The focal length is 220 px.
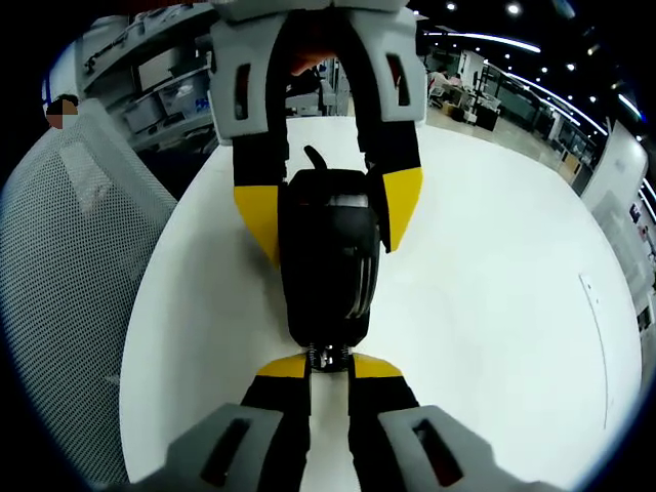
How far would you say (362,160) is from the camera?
0.280 meters

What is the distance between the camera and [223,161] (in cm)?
28.2

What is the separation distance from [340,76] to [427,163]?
681 mm

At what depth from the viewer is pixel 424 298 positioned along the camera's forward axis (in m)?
0.154

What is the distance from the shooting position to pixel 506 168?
0.341 meters

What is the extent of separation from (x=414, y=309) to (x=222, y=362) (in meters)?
0.142

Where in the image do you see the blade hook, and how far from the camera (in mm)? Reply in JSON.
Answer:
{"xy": [326, 356], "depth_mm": 111}

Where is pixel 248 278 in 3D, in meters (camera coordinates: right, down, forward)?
(-0.066, 0.019, 0.161)

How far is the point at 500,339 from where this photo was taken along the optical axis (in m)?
0.129

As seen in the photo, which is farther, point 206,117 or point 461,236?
point 206,117

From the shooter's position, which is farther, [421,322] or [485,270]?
[485,270]

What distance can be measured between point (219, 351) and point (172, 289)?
7.5 centimetres

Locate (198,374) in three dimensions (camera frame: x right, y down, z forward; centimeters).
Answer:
(-9.2, 8.3, 11.1)

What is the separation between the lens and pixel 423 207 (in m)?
0.222

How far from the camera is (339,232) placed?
0.284 ft

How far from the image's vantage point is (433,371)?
120 millimetres

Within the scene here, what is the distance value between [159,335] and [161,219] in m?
0.157

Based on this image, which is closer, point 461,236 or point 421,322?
point 421,322
